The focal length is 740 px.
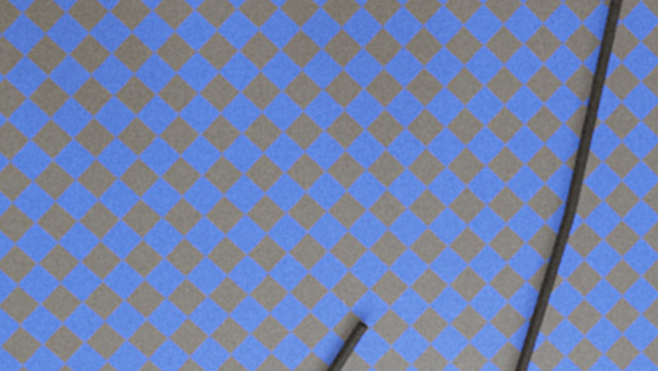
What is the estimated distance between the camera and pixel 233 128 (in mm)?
226

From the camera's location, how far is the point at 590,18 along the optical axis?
22.1 cm

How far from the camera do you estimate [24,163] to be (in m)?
0.227

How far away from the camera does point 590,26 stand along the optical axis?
22.2 cm

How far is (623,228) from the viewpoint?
23.0 cm
